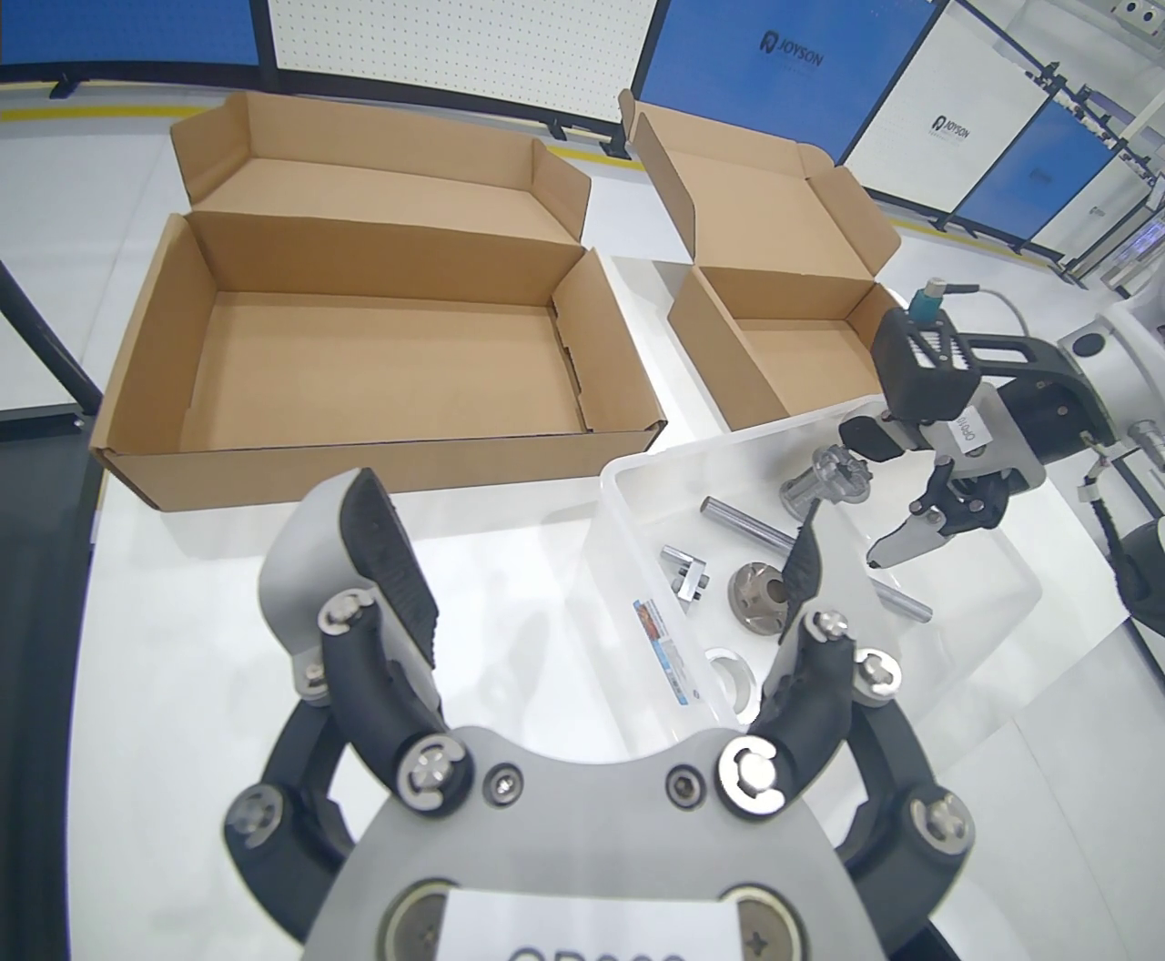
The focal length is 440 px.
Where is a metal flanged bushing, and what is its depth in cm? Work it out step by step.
Location: (758, 599)
Opposite edges: (757, 561), (757, 633)
Size in pixels = 633 − 561 = 72 px
True size ≈ 5.3 cm
Distance from the camera = focal length × true size ÷ size in pixels = 440 × 5.3 ÷ 72 = 32.4 cm
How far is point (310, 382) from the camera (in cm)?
33.4
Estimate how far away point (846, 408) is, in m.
0.340
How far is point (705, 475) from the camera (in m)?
0.323
